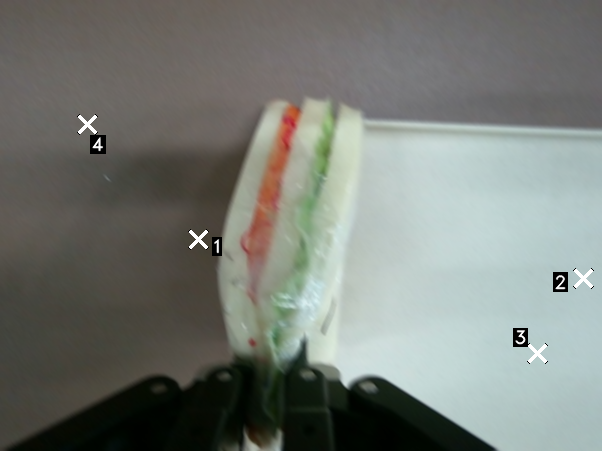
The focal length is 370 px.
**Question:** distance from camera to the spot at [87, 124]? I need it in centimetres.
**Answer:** 20.5 centimeters

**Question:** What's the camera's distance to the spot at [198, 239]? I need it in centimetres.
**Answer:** 22.6 centimeters

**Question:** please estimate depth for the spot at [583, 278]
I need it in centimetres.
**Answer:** 24.2 centimeters

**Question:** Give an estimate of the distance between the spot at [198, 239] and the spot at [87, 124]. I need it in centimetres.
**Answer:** 9.0 centimeters

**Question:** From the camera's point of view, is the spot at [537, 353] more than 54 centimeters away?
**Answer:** no

